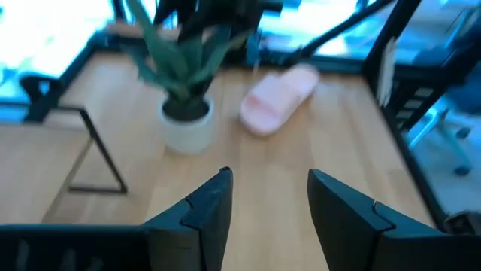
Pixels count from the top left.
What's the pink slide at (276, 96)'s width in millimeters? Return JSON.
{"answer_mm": 95}
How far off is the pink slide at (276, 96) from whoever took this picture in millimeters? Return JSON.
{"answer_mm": 499}
